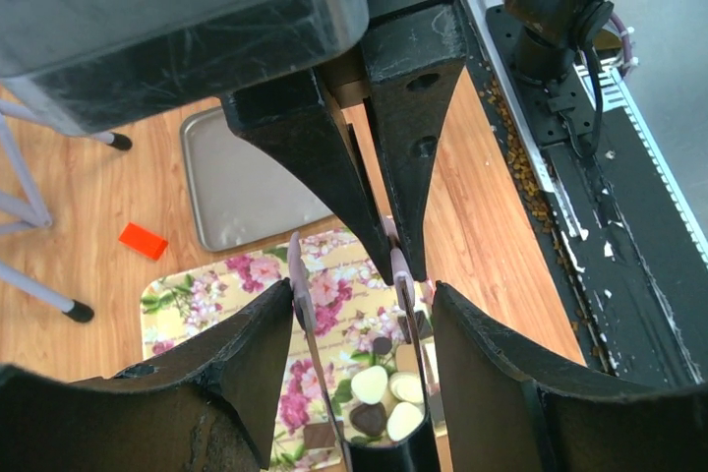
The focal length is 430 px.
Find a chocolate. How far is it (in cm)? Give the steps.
Location: (369, 417)
Endpoints: (350, 419), (386, 419)
Size in the image = 386 − 350 = 36 px
Physical size ≈ 3.4 cm
Depth = focal length × physical size ÷ size in the image = 430 × 3.4 ÷ 36 = 40.6 cm
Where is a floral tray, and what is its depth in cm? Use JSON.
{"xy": [192, 299], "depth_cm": 45.0}
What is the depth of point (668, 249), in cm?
41.2
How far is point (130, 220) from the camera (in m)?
0.492
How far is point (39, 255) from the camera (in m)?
0.491
